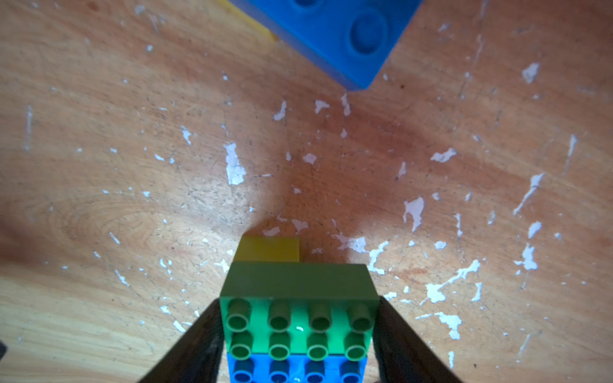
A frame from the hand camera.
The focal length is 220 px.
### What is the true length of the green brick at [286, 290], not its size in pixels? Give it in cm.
Probably 6.2 cm.

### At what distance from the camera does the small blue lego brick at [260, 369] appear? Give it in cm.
9.5 cm.

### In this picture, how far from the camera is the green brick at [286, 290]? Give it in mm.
86 mm.

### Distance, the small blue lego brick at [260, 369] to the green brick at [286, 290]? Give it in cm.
approx 3.9 cm

